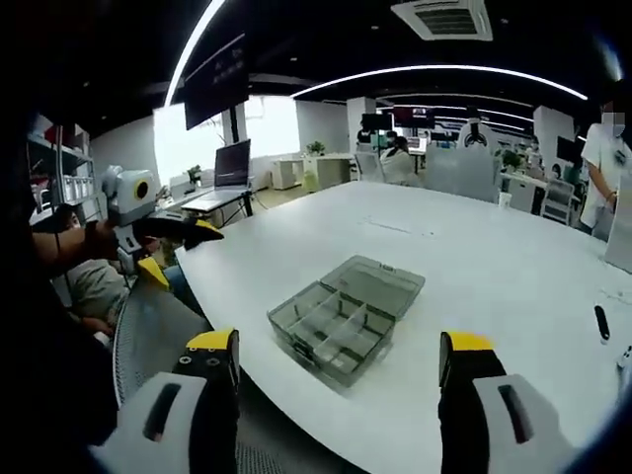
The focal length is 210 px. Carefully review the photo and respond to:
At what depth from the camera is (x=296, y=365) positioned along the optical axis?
26.5 cm

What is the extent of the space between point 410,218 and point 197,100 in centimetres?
124.0

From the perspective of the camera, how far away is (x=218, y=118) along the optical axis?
3650 mm

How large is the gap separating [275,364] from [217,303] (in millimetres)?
215

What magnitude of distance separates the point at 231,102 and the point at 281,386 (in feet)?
3.263

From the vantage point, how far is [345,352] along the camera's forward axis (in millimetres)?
282

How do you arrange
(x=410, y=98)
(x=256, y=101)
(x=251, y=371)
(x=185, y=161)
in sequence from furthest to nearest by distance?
(x=410, y=98) → (x=256, y=101) → (x=185, y=161) → (x=251, y=371)

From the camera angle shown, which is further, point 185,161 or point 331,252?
point 185,161

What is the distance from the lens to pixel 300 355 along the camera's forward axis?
0.922 feet

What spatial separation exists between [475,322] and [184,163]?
5.005 meters

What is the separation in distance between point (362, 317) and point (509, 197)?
0.992 metres

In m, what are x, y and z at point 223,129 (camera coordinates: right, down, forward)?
(-2.468, -2.550, 3.824)

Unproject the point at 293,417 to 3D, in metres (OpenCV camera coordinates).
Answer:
(-0.047, 0.220, 0.189)

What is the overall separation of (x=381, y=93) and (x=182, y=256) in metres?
6.428

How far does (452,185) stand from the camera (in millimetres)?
1101

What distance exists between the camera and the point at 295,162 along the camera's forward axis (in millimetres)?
4632

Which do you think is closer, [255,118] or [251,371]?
[251,371]

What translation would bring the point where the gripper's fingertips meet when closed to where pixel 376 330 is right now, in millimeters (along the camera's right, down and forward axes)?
(61, 88, 182)

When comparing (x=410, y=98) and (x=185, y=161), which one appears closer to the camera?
(x=185, y=161)

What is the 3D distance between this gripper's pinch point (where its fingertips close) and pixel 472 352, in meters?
0.079

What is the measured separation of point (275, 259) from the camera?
555 mm

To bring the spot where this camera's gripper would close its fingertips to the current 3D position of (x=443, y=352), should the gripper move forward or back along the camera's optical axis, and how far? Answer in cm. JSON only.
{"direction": "back", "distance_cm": 4.1}

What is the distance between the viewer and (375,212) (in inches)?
32.12

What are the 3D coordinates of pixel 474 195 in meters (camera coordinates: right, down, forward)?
(0.872, -0.282, 1.039)

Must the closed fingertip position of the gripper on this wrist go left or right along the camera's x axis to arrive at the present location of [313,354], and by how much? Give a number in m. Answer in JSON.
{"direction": "left", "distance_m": 0.034}

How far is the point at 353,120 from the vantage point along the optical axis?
235.07 inches

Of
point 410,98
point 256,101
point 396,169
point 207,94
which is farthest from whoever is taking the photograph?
point 410,98
